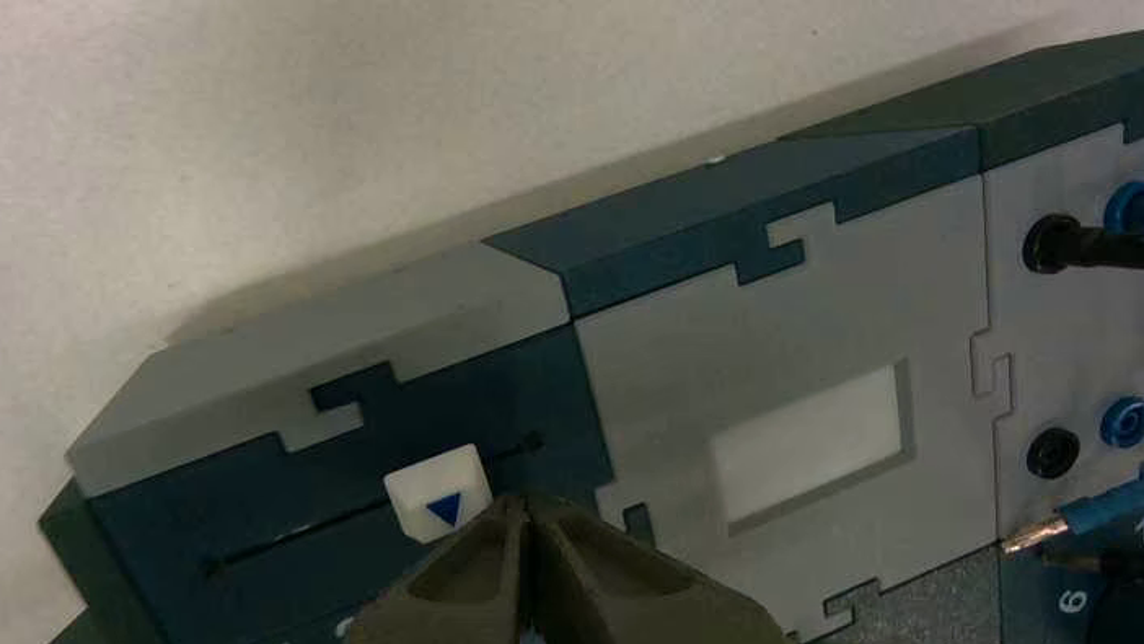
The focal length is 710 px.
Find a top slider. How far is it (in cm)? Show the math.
Position in the image: (439, 496)
Edge pixels: (395, 513), (488, 478)
Span in pixels = √((488 - 395)² + (513 - 478)²) = 99 px
Real span ≈ 2.0 cm
Distance from the camera = focal length · real span / span in pixels = 710 · 2.0 / 99 = 14.3 cm
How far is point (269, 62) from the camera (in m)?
0.19
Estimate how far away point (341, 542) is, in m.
0.14
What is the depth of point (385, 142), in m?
0.21
